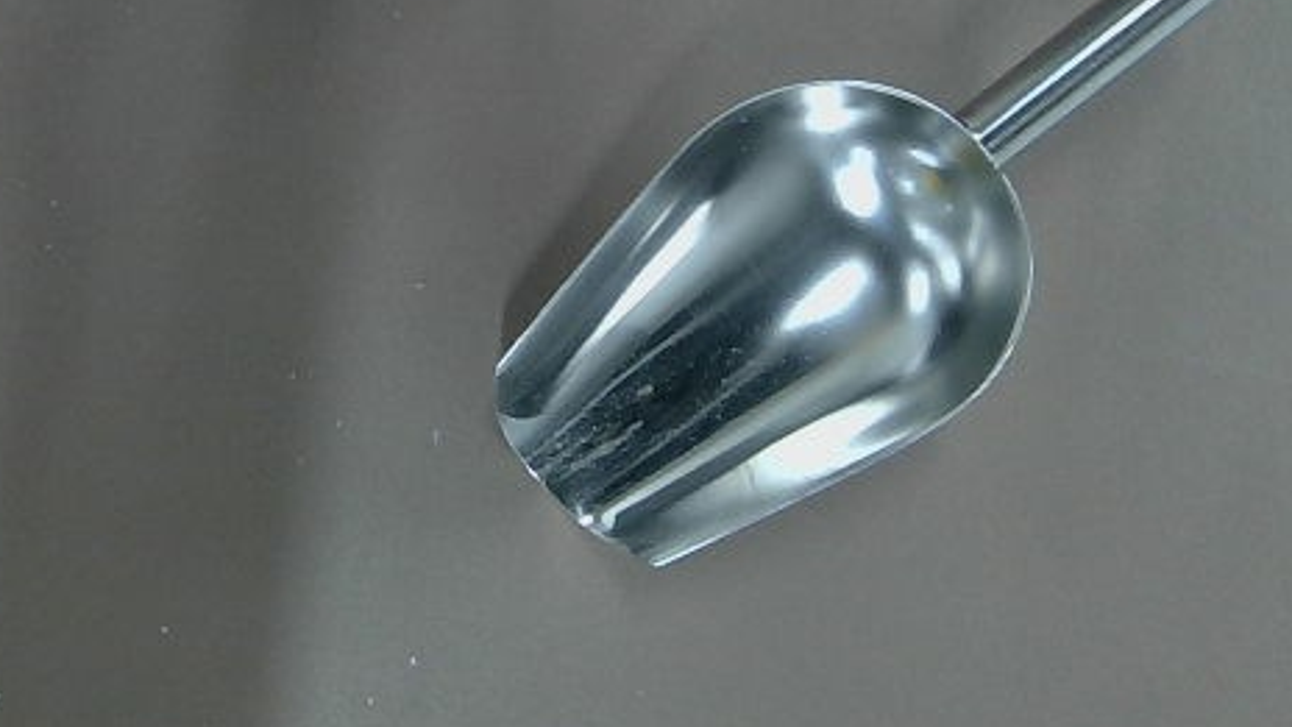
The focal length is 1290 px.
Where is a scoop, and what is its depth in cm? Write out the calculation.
Position in the image: (772, 318)
Endpoints: (851, 82), (1002, 364)
Apparent size = sqrt((1002 - 851)^2 + (364 - 82)^2) = 320 px
Actual size: about 8.1 cm
Distance from the camera = focal length * actual size / apparent size = 1290 * 8.1 / 320 = 32.7 cm
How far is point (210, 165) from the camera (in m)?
0.363
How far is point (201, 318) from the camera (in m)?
0.362
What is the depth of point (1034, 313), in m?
0.366
